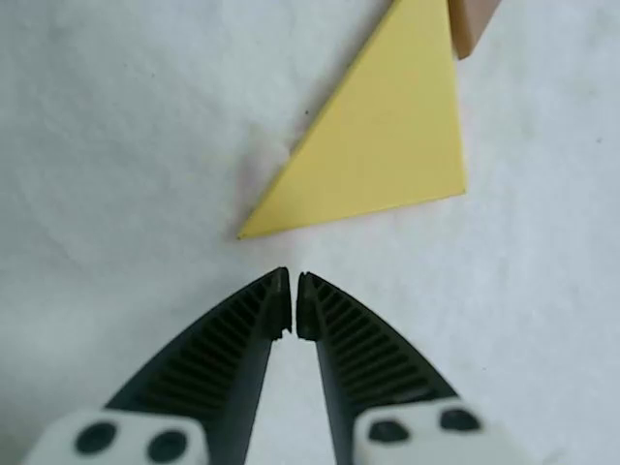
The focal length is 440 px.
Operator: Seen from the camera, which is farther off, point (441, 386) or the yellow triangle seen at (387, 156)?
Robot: yellow triangle seen at (387, 156)
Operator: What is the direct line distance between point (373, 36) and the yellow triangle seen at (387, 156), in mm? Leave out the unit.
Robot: 38
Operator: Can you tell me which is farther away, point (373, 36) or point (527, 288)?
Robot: point (527, 288)
